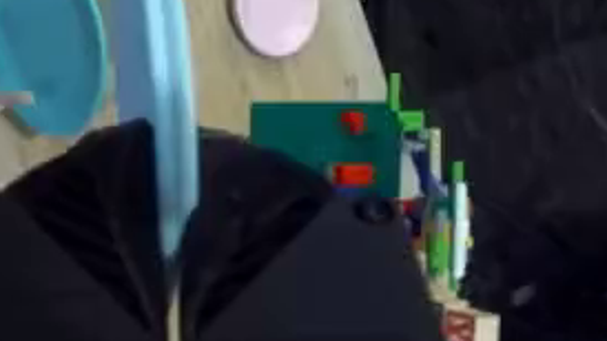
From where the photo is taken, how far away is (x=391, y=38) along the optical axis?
1.95m

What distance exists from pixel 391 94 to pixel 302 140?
10.5 cm

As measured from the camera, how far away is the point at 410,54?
6.572 feet

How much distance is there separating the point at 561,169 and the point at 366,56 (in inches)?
75.73

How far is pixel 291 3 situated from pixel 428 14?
1.48 m

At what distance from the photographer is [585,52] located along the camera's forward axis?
2525 mm

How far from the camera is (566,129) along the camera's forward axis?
8.147 ft

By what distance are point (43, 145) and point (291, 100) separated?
208 mm

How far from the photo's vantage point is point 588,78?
8.321 ft

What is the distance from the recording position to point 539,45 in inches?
92.85

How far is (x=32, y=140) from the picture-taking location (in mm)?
489

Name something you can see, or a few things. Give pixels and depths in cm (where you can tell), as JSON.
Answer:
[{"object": "pink plate", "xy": [278, 1], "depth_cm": 60.2}, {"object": "light blue plate", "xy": [138, 34]}]

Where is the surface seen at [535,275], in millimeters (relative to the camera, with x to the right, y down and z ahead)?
(626, 285, 2435)

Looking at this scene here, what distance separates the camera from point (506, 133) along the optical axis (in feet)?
7.50

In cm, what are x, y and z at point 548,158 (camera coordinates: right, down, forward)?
(67.2, -4.1, 243.4)
